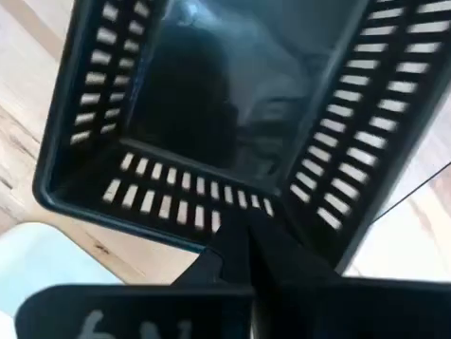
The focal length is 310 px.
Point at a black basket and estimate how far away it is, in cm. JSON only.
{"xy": [241, 103], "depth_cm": 18.1}
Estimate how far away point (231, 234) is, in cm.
8.3
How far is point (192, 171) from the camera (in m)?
0.18
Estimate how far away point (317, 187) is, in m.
0.16
